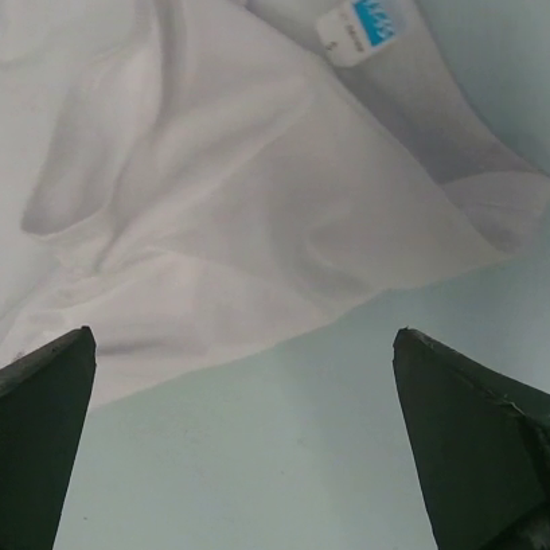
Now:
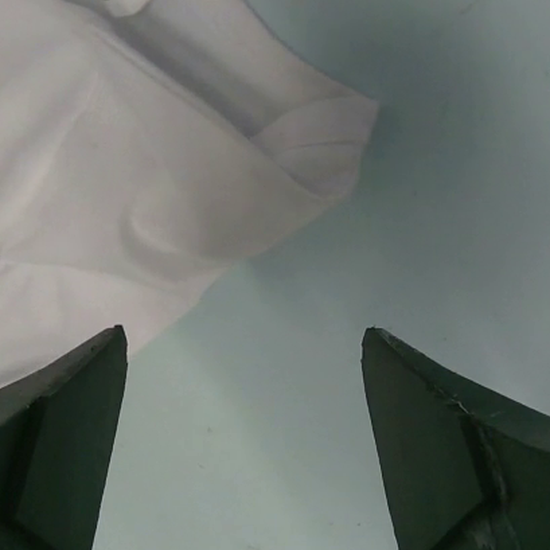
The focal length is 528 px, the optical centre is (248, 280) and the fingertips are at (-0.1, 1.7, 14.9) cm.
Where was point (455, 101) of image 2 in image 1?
out of view
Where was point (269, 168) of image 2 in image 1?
[453, 214]
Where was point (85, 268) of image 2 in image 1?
[234, 267]
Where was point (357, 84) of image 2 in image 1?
[542, 165]
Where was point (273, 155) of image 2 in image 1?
[457, 205]
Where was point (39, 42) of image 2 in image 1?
[254, 68]
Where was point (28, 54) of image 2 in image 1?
[240, 76]
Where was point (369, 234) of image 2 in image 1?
[520, 295]
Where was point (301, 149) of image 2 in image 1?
[481, 207]
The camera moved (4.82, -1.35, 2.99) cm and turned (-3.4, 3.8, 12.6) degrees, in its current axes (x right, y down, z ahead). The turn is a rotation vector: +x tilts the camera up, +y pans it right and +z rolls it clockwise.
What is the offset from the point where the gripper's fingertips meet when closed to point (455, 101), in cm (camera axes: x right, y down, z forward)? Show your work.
In image 1: out of view, so can't triangulate
Depth by eye ≈ 15.3 cm
Right of the camera = (x − centre x) × depth / focal length = (455 − 248) × 15.3 / 528 = 6.0 cm
Down from the camera = (y − centre y) × depth / focal length = (101 − 280) × 15.3 / 528 = -5.2 cm
From the fingertips = (right, down, depth) − fingertips = (6.0, -5.2, 15.3) − (-0.1, 1.7, 14.9) = (6.1, -6.9, 0.4) cm
If I closed now, would that point be between the fingertips? no
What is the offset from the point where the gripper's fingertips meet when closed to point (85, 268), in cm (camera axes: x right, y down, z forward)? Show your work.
In image 1: (234, 267)
Lens distortion: small
Without the rotation = (234, 267) rotated by (3.4, -3.8, -12.6) degrees = (193, 243)
Disparity in x = 193 − 85 = 108 px
Pixels from centre = 193 − 248 = -55 px
Depth = (focal length × move right − pixels from centre × move ahead) / disparity = (528 × 4.82 − (-55) × 2.99) / 108 = (2544.96 − (-164.45)) / 108 = 2709.41 / 108 = 25.1 cm
Right of the camera = (x − centre x) × depth / focal length = (85 − 248) × 25.1 / 528 = -7.7 cm
Down from the camera = (y − centre y) × depth / focal length = (268 − 280) × 25.1 / 528 = -0.6 cm
From the fingertips = (right, down, depth) − fingertips = (-7.7, -0.6, 25.1) − (-0.1, 1.7, 14.9) = (-7.6, -2.3, 10.2) cm
If I closed now, would that point be between the fingertips? no
